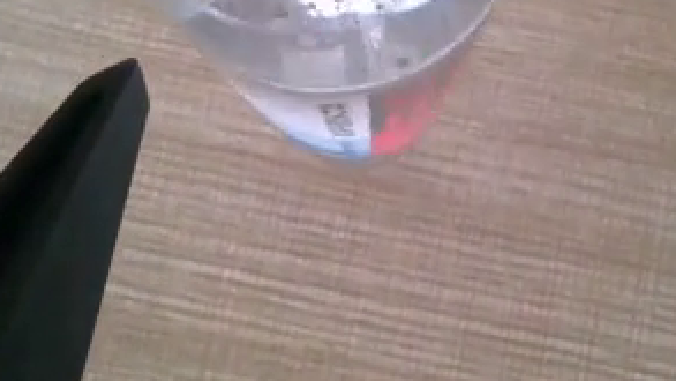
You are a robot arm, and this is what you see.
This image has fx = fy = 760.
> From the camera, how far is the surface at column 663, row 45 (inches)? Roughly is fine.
~10 inches
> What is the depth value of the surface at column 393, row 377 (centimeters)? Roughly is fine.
~26 centimeters
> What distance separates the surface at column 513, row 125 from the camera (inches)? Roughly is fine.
~10 inches
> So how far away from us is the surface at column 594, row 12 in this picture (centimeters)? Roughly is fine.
~26 centimeters
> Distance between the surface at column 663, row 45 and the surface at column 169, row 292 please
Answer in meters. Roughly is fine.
~0.19 meters
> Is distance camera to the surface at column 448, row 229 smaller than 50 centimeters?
yes
